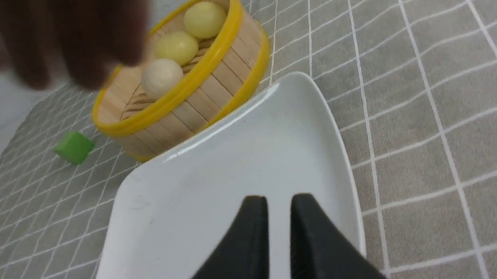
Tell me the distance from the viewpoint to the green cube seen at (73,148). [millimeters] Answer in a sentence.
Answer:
Along the camera's viewing axis, the green cube seen at (73,148) is 628 mm out.
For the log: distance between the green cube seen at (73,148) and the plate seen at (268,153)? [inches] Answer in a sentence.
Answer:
A straight line from the green cube seen at (73,148) to the plate seen at (268,153) would be 14.9 in long.
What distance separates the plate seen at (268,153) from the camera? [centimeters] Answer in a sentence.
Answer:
Along the camera's viewing axis, the plate seen at (268,153) is 37.0 cm out.
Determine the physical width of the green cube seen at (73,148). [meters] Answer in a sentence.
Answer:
Side to side, the width of the green cube seen at (73,148) is about 0.042 m.
